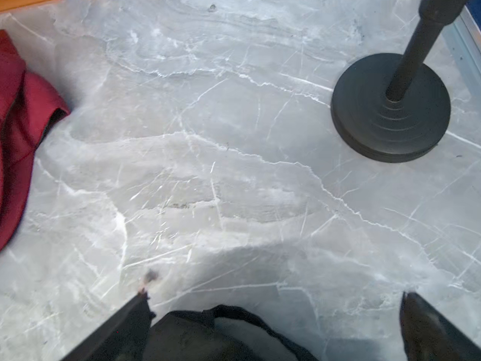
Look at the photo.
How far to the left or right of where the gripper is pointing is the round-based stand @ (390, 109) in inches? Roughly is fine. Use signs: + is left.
-4

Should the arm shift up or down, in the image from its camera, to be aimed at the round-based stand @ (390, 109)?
up

